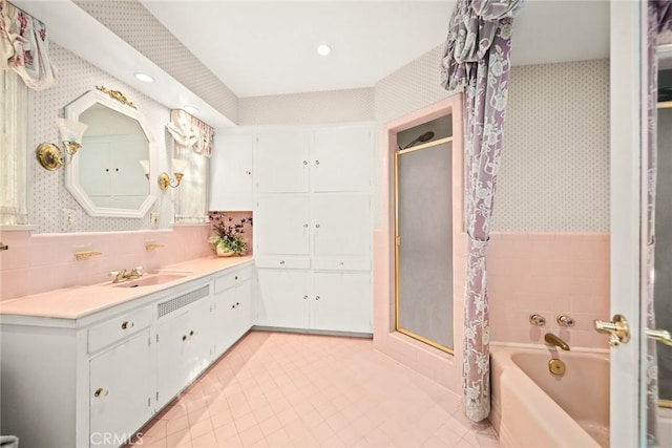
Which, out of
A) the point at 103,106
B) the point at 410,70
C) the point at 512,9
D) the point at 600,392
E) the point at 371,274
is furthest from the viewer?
the point at 371,274

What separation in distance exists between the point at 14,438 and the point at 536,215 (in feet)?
9.58

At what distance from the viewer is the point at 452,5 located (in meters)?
1.69

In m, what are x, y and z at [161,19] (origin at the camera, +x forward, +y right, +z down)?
(1.79, -1.21, -1.41)

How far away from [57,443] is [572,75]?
3.53m

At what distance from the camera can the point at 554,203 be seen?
69.9 inches

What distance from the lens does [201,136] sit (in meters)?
2.75

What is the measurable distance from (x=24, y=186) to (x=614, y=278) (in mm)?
2555

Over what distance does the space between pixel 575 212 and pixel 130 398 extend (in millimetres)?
2934

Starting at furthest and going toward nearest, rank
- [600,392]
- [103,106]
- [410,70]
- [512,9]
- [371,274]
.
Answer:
1. [371,274]
2. [410,70]
3. [103,106]
4. [600,392]
5. [512,9]

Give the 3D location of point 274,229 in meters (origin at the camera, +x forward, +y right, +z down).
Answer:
(2.91, -0.69, 0.06)

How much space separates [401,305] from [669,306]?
173 cm

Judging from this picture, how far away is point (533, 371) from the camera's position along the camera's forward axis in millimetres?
1621

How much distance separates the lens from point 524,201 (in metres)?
1.82

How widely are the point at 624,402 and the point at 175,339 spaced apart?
7.08 feet

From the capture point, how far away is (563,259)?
5.72 ft

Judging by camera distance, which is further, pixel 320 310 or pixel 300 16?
pixel 320 310

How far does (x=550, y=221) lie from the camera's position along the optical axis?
178cm

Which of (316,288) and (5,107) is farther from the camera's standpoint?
(316,288)

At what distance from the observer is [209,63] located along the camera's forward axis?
2330 millimetres

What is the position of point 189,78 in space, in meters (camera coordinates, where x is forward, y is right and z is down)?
(2.14, -1.21, -1.20)

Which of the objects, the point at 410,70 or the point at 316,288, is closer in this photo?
the point at 410,70

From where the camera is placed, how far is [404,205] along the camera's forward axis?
2.46 meters
